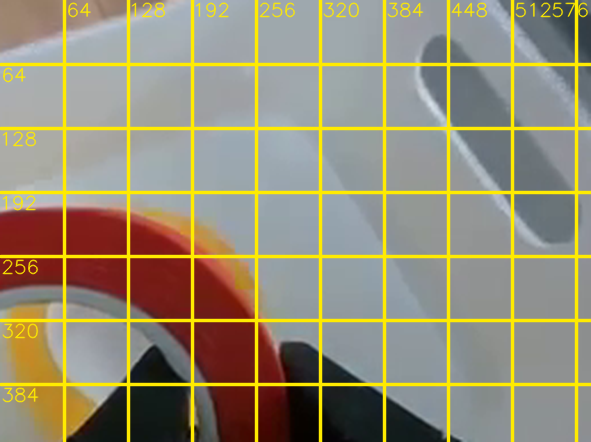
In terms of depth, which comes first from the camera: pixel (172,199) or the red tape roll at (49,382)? The red tape roll at (49,382).
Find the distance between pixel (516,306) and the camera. About 18.9cm.
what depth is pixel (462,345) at About 21.1cm.
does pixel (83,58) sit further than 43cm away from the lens No.
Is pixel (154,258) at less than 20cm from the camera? Yes.
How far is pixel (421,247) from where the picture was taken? About 21.3cm.
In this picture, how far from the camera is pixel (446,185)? About 19.8cm.
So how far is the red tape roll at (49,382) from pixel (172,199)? About 6.7cm.
